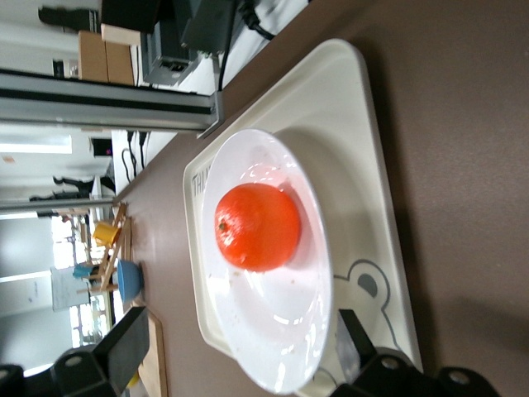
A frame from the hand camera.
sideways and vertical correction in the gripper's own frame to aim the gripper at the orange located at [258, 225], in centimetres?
Move the gripper 0.5 centimetres right and 3.0 centimetres up.
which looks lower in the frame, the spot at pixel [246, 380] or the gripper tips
In the frame, the spot at pixel [246, 380] appears lower than the gripper tips.
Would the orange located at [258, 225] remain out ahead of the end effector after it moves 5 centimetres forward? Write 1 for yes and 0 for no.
1
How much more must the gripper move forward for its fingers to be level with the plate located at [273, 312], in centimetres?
Still 13.8 centimetres.
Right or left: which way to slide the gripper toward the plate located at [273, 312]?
Right for the plate located at [273, 312].
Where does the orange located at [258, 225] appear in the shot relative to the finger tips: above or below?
The orange located at [258, 225] appears above the finger tips in the shot.
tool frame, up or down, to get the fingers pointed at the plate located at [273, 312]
To aim directly at the plate located at [273, 312], the end effector must shift, in its own frame, down.
